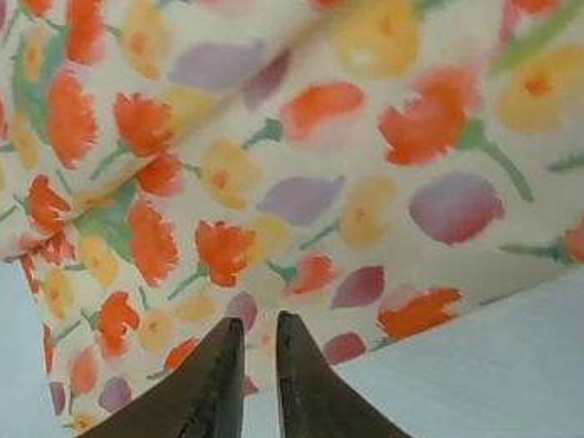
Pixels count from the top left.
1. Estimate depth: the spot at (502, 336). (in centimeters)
20.8cm
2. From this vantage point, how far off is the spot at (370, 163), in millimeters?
213mm
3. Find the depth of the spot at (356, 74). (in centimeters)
20.8cm
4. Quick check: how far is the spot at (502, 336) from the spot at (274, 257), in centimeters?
8.8cm
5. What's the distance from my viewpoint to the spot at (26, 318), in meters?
0.425m
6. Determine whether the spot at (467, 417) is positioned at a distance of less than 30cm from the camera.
yep
